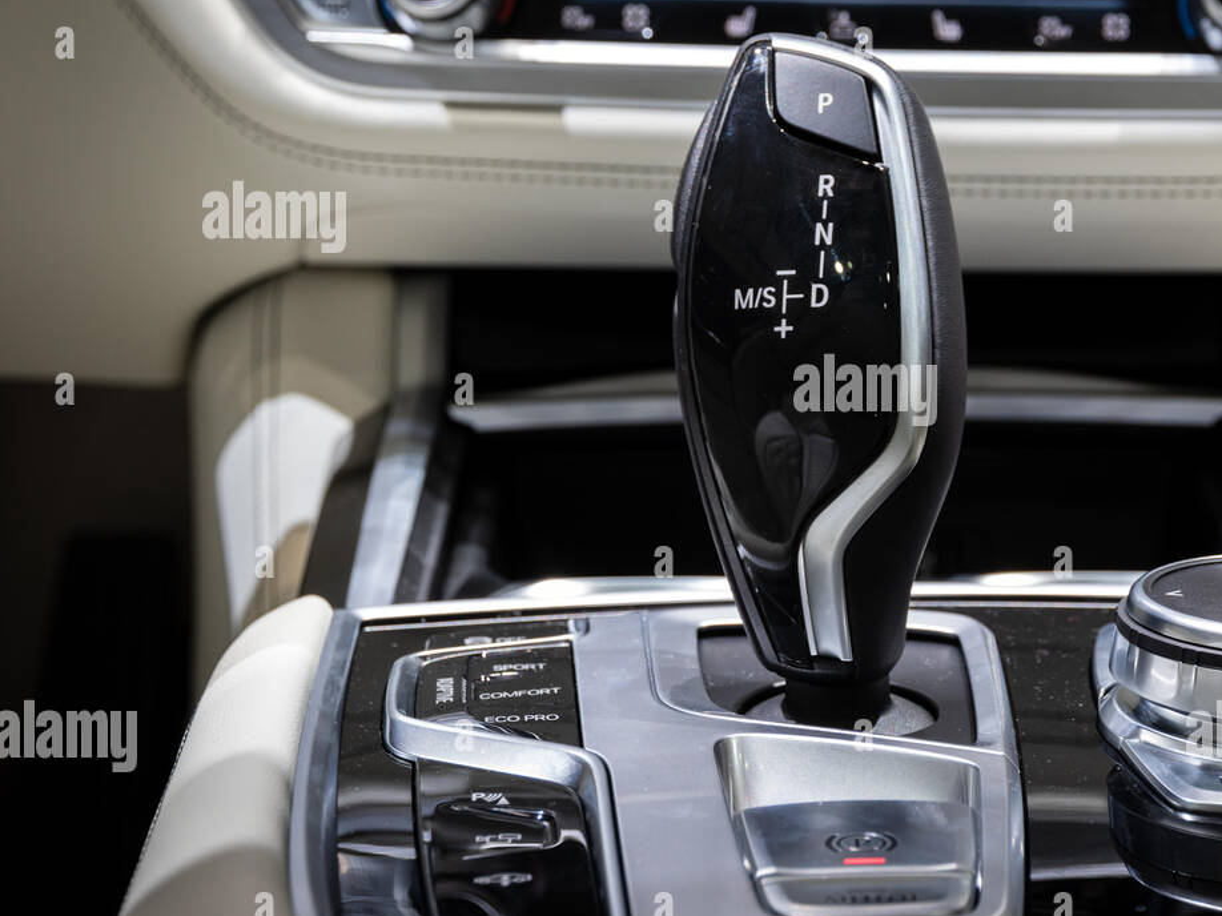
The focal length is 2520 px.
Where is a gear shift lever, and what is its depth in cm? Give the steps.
Location: (819, 358)
Edges: (808, 41), (835, 722)
Size in the image = √((835 − 808)² + (722 − 41)²) = 682 px
Real size ≈ 12.0 cm
Distance = focal length × real size / size in the image = 2520 × 12.0 / 682 = 44.3 cm
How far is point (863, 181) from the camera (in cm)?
43.8
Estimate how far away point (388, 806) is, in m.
0.442
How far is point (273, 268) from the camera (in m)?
0.640
